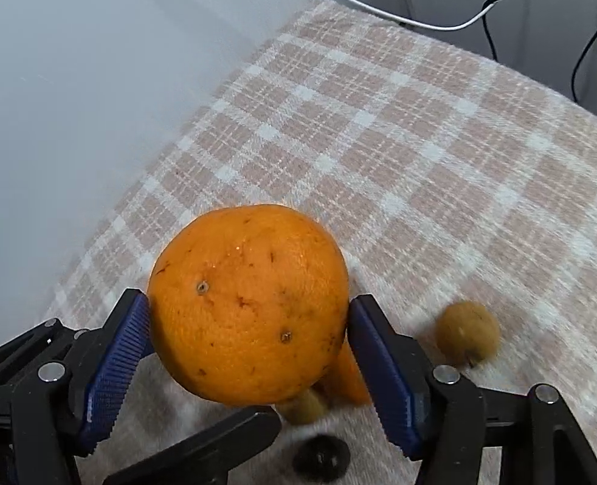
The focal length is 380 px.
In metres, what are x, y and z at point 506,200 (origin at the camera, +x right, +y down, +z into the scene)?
(0.107, -0.018, 0.170)

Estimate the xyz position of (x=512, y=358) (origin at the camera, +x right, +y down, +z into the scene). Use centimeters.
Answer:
(9.9, 5.5, 14.6)

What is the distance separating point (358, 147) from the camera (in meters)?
0.21

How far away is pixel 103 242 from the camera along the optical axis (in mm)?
254

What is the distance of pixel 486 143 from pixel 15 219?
307mm

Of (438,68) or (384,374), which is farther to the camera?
(438,68)

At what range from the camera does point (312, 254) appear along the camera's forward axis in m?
0.11

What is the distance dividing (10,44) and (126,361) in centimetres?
19.5

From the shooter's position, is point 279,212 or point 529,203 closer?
point 279,212

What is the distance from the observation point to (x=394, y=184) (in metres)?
0.20

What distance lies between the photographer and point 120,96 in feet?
0.72

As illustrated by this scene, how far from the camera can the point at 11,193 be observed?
7.79 inches

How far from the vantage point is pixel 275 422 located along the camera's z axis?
0.10 metres

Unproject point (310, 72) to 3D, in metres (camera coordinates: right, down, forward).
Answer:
(0.011, -0.119, 0.245)

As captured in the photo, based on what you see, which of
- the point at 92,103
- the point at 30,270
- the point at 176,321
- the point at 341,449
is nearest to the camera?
the point at 176,321

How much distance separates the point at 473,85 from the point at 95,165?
260 mm

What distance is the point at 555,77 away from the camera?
30.8 centimetres

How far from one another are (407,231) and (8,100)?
0.798 ft

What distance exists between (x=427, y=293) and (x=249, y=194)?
120mm

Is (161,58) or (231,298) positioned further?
(161,58)

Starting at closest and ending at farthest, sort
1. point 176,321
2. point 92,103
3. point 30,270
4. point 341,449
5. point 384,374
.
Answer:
point 384,374 → point 176,321 → point 341,449 → point 92,103 → point 30,270

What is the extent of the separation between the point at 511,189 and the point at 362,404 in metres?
0.13

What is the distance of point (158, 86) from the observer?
23.8cm
